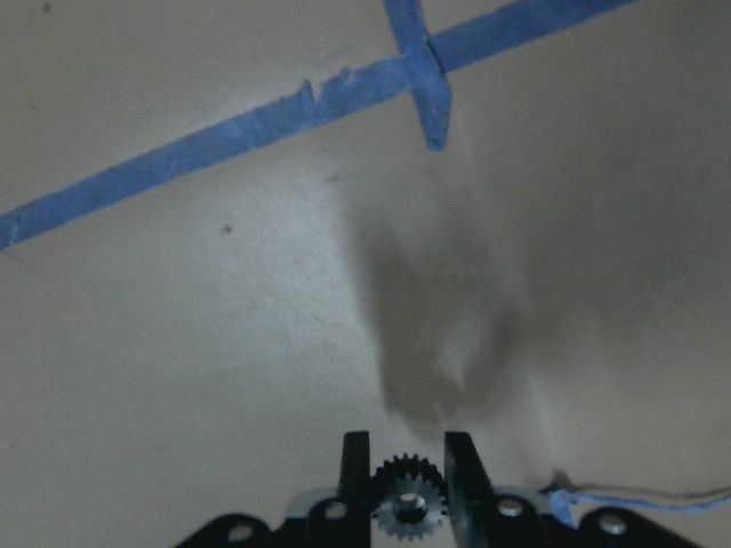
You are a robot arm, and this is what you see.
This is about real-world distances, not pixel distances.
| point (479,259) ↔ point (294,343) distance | 6 cm |
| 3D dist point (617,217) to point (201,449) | 16 cm |
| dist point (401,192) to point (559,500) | 12 cm |
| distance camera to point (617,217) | 14 cm |
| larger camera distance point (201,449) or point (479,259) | Point (201,449) |
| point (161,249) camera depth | 17 cm |
